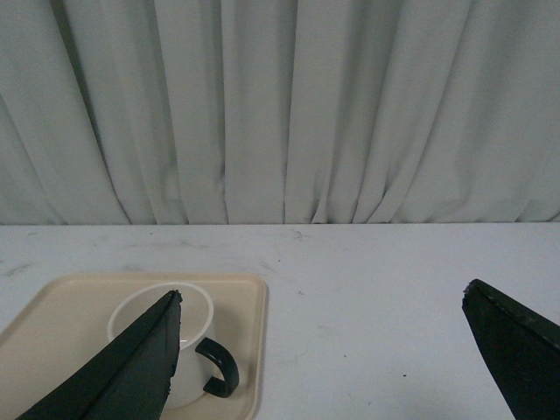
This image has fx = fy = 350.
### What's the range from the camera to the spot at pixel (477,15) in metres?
0.423

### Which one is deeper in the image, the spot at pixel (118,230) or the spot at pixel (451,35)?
spot at pixel (118,230)

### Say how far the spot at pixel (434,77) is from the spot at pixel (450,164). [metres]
0.150

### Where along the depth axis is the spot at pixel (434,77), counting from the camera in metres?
0.455

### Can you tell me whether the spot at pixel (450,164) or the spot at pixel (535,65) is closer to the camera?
spot at pixel (535,65)

